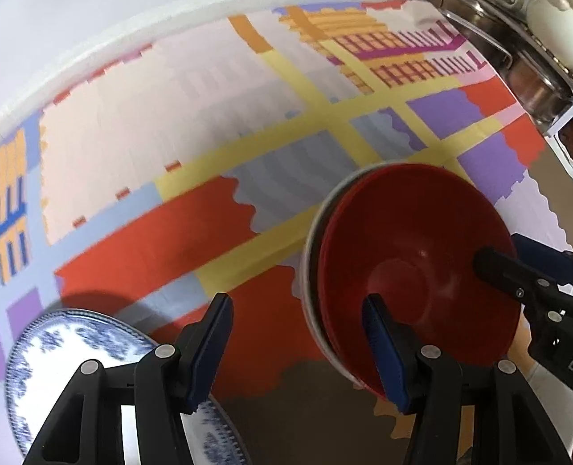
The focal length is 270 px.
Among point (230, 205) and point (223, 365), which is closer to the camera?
point (223, 365)

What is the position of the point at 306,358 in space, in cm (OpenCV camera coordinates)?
(1.3, 8.4, 16.9)

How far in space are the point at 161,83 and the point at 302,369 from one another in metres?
0.301

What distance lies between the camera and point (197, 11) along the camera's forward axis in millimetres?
255

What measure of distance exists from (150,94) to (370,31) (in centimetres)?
32.2

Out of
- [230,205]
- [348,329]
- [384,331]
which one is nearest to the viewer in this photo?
[384,331]

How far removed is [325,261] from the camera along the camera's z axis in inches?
4.22

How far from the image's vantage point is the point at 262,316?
0.580 ft

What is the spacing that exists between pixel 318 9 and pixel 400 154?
0.289m

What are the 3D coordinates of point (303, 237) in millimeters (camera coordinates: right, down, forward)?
(12, 4, 199)

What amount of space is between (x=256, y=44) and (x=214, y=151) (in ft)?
0.569

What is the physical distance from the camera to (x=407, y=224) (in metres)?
0.148

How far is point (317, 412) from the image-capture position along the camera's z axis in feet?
0.511

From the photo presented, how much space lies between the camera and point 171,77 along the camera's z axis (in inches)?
9.70

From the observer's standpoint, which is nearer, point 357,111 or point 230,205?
point 230,205

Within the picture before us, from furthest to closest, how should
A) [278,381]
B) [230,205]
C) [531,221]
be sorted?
[531,221], [230,205], [278,381]

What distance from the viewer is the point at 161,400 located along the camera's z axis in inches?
2.14

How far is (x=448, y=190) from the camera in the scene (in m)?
0.132

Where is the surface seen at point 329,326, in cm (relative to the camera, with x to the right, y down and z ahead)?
(1.6, 3.7, 10.1)

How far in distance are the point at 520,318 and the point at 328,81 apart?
1.048 ft

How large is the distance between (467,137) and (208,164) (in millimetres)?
285

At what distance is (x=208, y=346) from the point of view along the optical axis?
85mm
